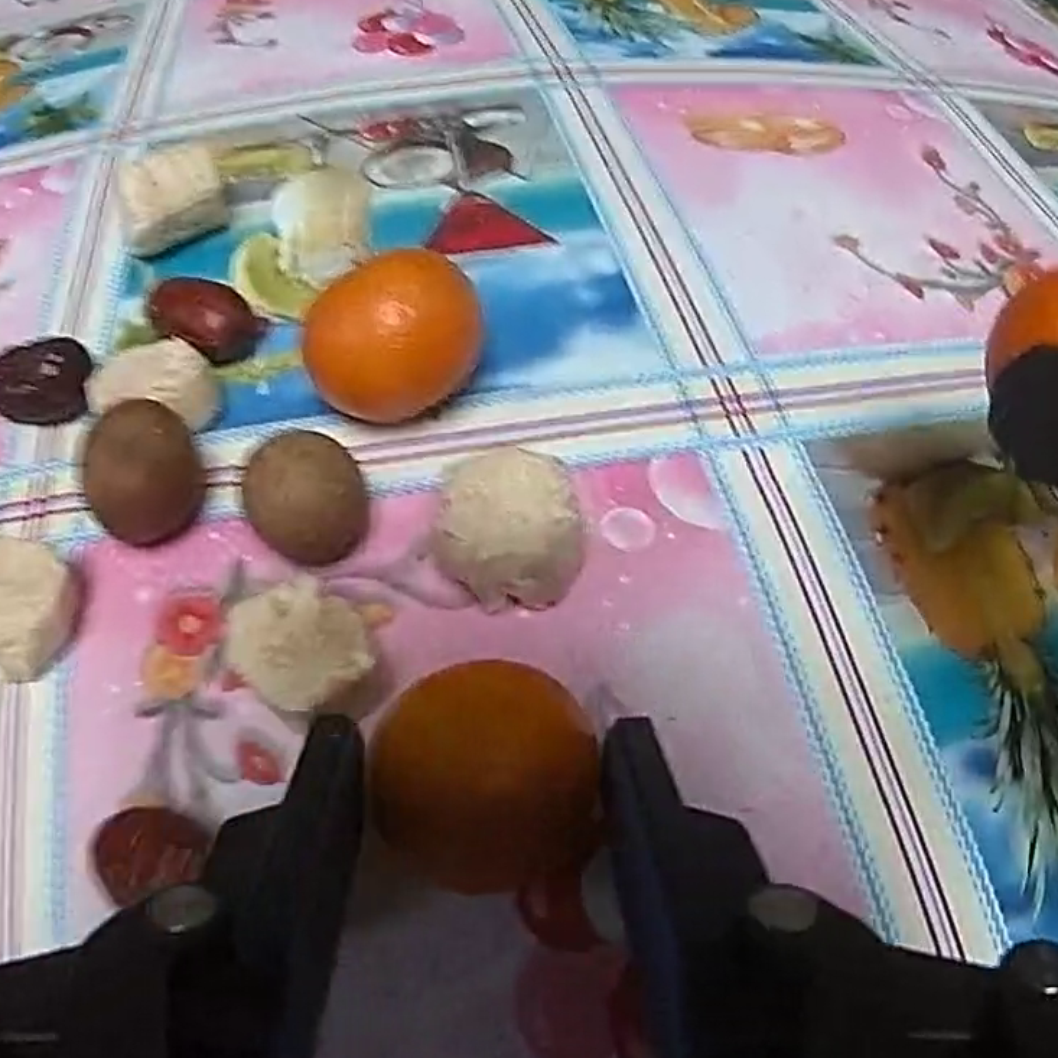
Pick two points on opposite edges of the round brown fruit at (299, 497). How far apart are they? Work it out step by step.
Real size: about 2.2 cm
Edge pixels: (241, 497), (368, 497)
Size in the image = 368 - 241 = 127 px
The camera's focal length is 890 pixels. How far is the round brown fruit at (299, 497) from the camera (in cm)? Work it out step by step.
Depth = focal length * real size / size in the image = 890 * 2.2 / 127 = 15.4 cm
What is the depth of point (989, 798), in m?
0.128
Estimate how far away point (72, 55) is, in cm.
30.2
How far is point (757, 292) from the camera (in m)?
0.204
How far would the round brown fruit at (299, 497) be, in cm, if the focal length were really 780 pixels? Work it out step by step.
Depth = focal length * real size / size in the image = 780 * 2.2 / 127 = 13.5 cm
